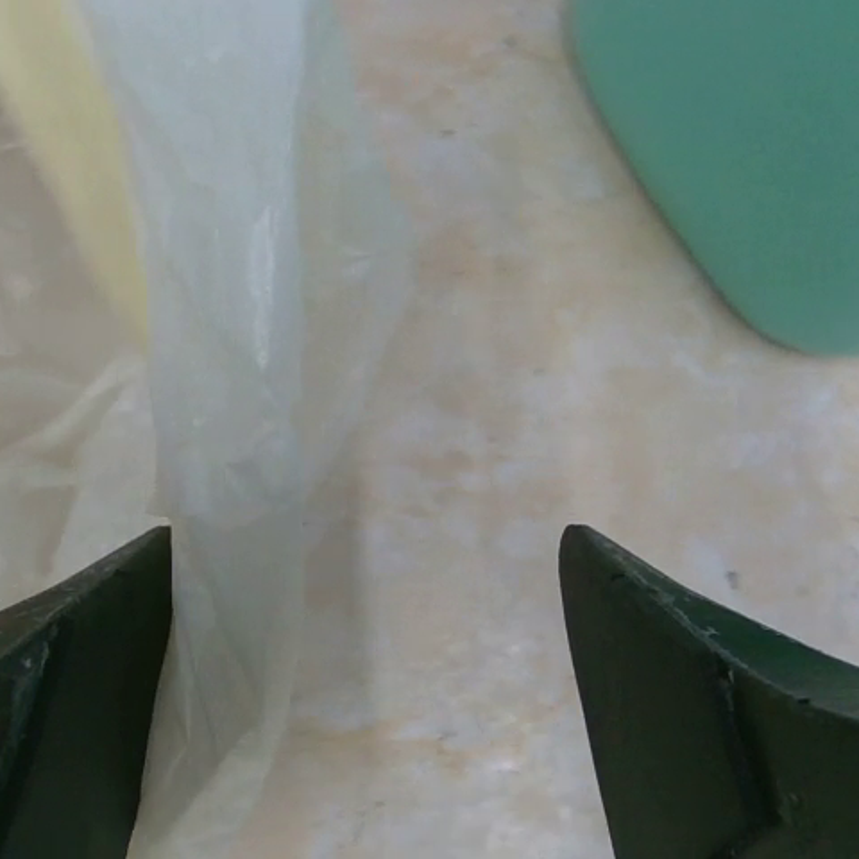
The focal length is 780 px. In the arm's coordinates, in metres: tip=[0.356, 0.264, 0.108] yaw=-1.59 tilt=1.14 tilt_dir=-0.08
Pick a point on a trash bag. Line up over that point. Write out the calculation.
Trash bag: pixel (18, 303)
Spot straight below the gripper: (337, 579)
Gap right in the image: about -0.101 m
Gap up in the image: about 0.081 m
Image right, in the arm's axes = (cos(yaw), sin(yaw)) = (cos(-1.59), sin(-1.59)) = (-0.019, -1.000)
Image up, in the arm's axes = (-sin(yaw), cos(yaw)) = (1.000, -0.019)
Move = gap right * image right + gap up * image up = -0.101 * (-0.019, -1.000) + 0.081 * (1.000, -0.019) = (0.083, 0.099) m
Target = tip + move = (0.356, 0.264) + (0.083, 0.099) = (0.439, 0.363) m
Length of the move = sqrt(0.083^2 + 0.099^2) = 0.129 m
Lined up already (within 0.02 m)? 0.129 >= 0.02, so no
